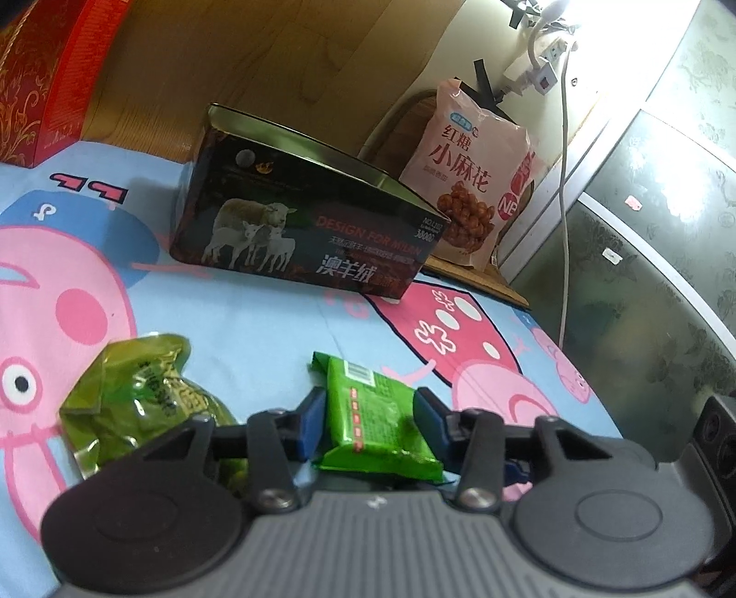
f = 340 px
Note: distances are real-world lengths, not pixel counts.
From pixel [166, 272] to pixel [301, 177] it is 9.5 centimetres.
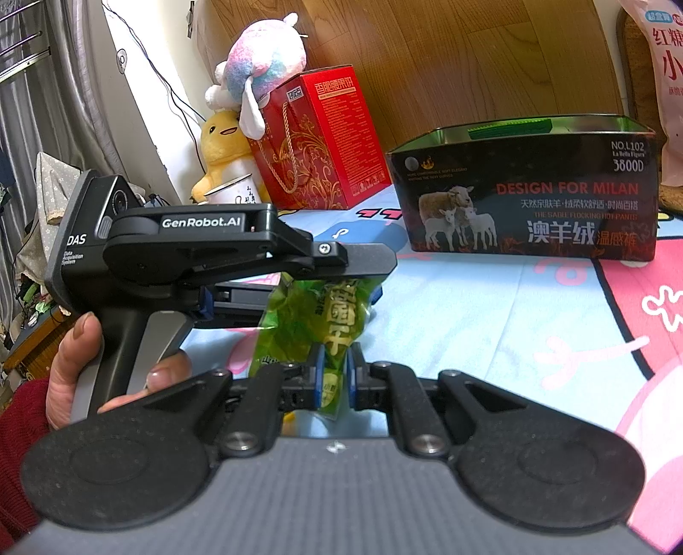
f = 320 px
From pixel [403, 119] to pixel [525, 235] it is 31.2 centimetres.
